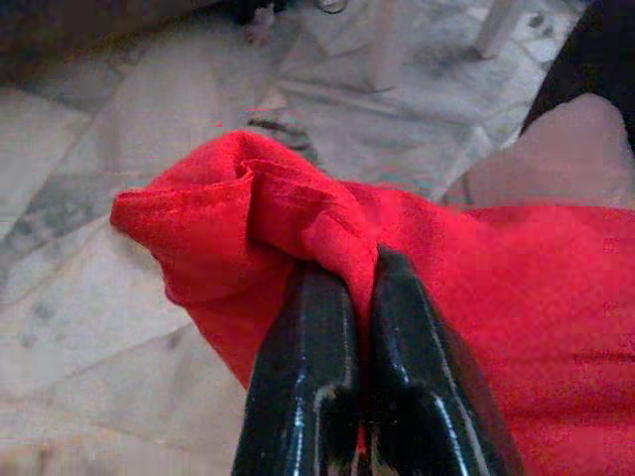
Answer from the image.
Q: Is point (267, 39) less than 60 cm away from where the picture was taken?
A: No
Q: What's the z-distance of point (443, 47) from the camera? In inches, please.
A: 35.6 in
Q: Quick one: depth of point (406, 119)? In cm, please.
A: 83.8 cm
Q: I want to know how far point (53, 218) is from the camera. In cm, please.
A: 73.6 cm
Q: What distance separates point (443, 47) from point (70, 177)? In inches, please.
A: 33.0 in
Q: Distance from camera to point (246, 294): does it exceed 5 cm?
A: Yes
